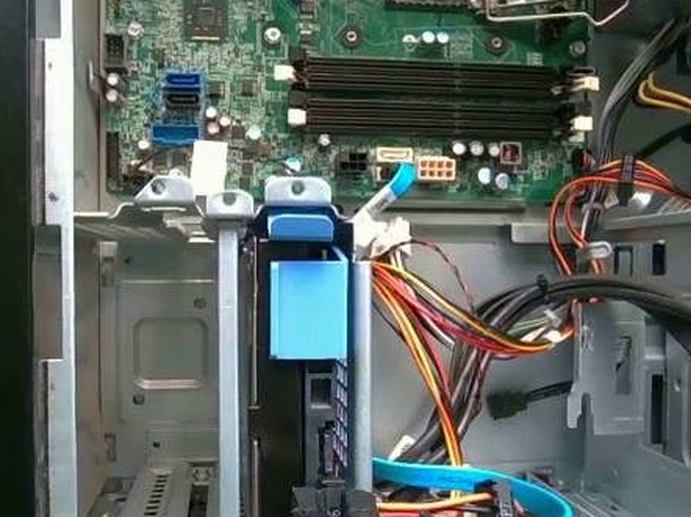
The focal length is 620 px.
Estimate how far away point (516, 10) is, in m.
0.308
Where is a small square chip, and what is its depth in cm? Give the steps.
Pixel: (205, 10)
Edge pixels: (183, 17), (227, 17)
Apparent span = 227 − 183 = 44 px
Real span ≈ 2.1 cm
Depth = focal length × real span ÷ apparent span = 620 × 2.1 ÷ 44 = 29.6 cm
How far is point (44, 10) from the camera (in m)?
0.144
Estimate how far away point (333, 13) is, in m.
0.304
